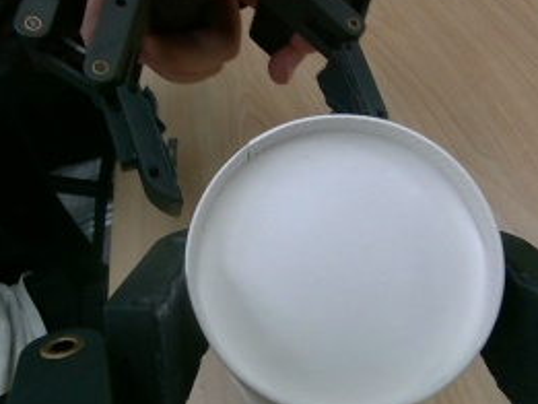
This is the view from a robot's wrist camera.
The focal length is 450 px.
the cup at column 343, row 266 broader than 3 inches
No
